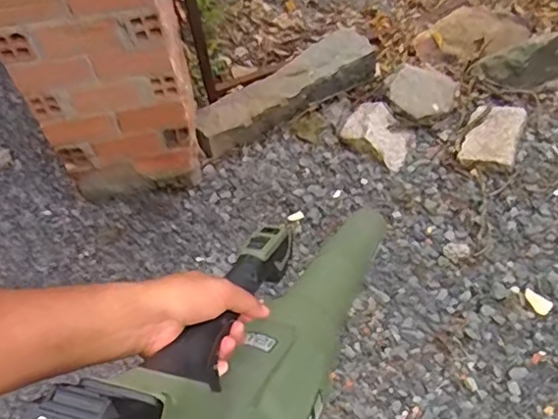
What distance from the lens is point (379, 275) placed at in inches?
59.59

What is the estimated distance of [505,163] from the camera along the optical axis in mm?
1665

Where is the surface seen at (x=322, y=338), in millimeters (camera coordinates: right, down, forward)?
(53, 157, 694)

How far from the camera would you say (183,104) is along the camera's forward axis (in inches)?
56.95

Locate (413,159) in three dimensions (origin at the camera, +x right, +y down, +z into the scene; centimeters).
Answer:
(41.3, -15.4, 174.8)

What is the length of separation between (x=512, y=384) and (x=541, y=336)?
150mm

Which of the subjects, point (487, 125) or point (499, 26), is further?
point (499, 26)

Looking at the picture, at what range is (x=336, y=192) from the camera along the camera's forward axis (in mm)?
1698

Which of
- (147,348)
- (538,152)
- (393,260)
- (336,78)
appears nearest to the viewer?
(147,348)

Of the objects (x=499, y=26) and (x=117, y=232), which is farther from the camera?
(x=499, y=26)

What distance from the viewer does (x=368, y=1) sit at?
95.89 inches

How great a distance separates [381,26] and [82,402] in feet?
7.231

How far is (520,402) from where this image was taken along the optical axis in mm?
1298

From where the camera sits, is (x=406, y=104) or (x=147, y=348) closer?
(x=147, y=348)

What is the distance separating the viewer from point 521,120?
1778 mm

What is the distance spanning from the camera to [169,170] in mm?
1615

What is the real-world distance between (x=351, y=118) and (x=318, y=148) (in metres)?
0.162

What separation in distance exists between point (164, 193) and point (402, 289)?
743 millimetres

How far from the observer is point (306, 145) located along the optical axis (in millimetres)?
1824

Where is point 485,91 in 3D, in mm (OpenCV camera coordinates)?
(689, -392, 1895)

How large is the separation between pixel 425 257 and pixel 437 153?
0.388 metres

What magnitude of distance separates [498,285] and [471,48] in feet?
3.423

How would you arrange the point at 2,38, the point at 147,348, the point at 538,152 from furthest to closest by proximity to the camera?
the point at 538,152 > the point at 2,38 > the point at 147,348
